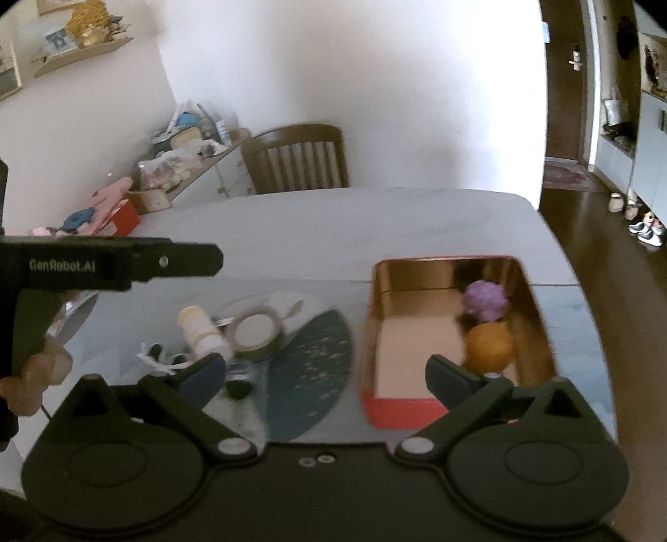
Operator: Pick the farther one: the spot at pixel (373,60) or the spot at pixel (340,355).
Robot: The spot at pixel (373,60)
Operator: Please tell me the depth of the spot at pixel (105,339) as seen from the camera. No need to be exact. Don't use digits.
Robot: Forty-six centimetres
Operator: What is the depth value of the spot at pixel (468,169)? No need to be exact. Don't use digits.
Robot: One hundred thirteen centimetres
Operator: When you look at this photo, can you tell me which of the two, the spot at pixel (177,402) or the spot at pixel (296,141), is positioned farther away from the camera that took it?
Robot: The spot at pixel (296,141)
Operator: How far apart are the spot at pixel (373,60) and the spot at pixel (305,227) in real space, point to point? No need to be exact. Don't use digits.
Robot: Eighty-four centimetres
Operator: Can you tell if the spot at pixel (305,227) is more than 30 centimetres away from the camera? Reply YES or NO.
Robot: YES
Operator: Estimate the distance that separates the spot at pixel (340,355) and the spot at pixel (177,402). No need to be exact. Don't use digits.
Robot: Twenty-nine centimetres
